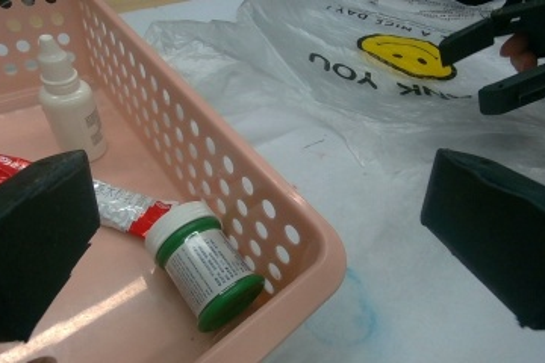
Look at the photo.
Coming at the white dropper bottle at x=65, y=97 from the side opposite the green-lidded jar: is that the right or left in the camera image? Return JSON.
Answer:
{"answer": "left"}
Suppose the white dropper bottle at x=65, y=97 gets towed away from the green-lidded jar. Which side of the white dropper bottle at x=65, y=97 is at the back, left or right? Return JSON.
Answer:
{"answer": "right"}
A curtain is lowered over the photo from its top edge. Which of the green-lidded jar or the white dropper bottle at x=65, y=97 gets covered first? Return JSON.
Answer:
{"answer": "the white dropper bottle"}
